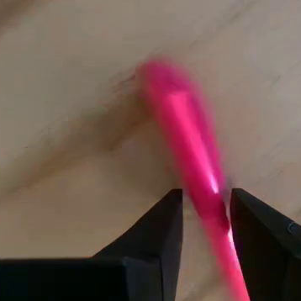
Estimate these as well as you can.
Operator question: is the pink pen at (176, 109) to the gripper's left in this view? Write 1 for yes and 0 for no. 1
